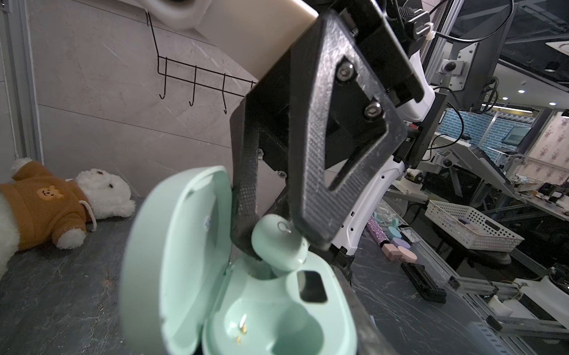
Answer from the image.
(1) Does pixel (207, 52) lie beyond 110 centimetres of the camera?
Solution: no
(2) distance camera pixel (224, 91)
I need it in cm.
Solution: approximately 57.7 centimetres
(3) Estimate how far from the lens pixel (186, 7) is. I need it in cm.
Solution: approximately 9.2 centimetres
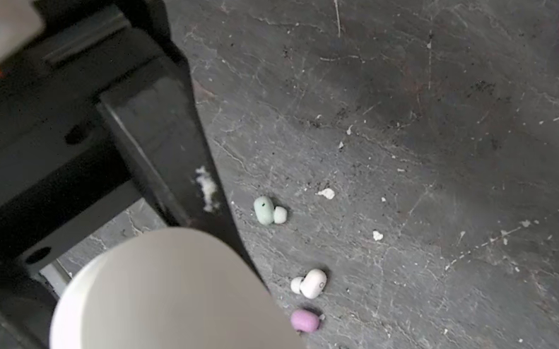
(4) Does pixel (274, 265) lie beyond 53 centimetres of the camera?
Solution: no
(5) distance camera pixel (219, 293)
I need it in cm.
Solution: approximately 11.6 centimetres
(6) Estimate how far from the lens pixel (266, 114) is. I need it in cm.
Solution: approximately 41.4 centimetres
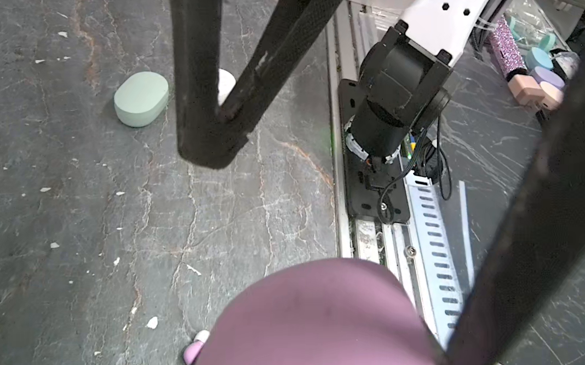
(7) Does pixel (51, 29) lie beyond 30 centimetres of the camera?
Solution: yes
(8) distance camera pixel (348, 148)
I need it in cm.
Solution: approximately 42.9 centimetres
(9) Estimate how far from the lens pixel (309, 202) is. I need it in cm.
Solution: approximately 39.1 centimetres
